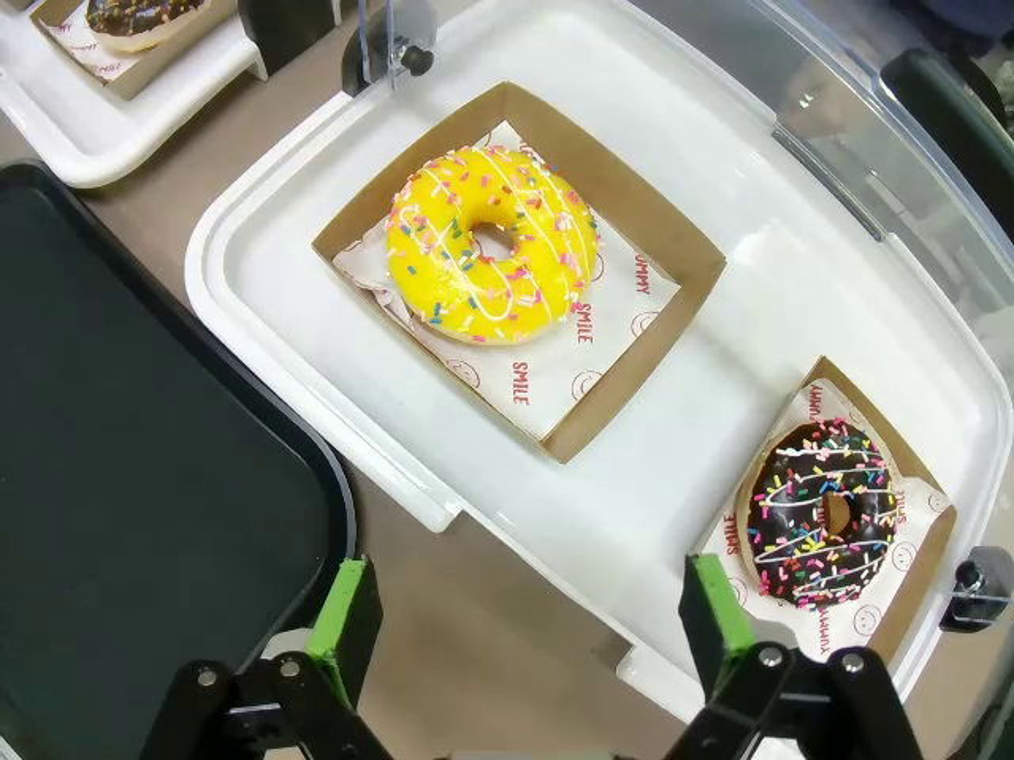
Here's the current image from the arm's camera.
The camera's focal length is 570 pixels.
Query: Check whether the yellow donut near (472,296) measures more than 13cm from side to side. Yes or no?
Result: no
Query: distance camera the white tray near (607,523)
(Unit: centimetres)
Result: Depth: 25.3cm.
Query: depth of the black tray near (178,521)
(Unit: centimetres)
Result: Estimated at 23.1cm.
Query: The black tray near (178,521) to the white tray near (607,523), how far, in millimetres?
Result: 200mm or so.
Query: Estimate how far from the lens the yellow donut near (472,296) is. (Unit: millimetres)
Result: Looks like 230mm.
